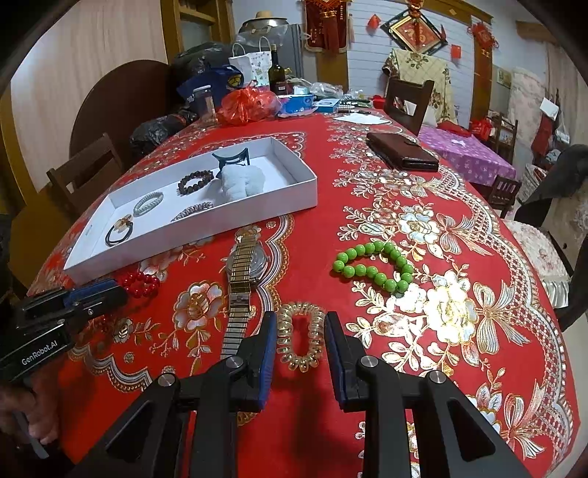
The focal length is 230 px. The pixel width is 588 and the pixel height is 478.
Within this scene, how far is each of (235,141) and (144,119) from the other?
991 millimetres

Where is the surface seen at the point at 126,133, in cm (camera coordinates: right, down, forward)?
(-88.9, -67.0, 79.6)

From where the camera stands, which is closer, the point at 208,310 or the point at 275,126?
the point at 208,310

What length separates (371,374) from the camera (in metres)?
0.070

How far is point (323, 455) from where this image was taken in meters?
0.090

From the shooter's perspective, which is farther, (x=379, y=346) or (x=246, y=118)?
(x=246, y=118)

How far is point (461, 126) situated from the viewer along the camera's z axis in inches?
81.40

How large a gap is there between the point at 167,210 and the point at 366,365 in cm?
31.2

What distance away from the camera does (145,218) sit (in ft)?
0.889

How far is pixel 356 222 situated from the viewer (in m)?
0.223

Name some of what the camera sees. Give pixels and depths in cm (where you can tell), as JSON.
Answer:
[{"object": "clear coil hair tie", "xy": [301, 339]}, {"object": "green bead bracelet", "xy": [378, 266]}, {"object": "dark wallet", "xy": [402, 151], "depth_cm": 32.2}, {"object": "metal-band watch", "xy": [240, 279]}]

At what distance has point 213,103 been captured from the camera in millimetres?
717

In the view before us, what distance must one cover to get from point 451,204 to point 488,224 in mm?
58

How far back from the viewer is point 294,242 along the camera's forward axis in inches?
8.27

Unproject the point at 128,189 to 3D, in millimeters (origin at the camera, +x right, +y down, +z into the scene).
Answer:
(-312, -133, 324)

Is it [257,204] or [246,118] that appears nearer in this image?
[257,204]

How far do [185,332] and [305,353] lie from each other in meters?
0.093

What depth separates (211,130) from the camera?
0.662 m
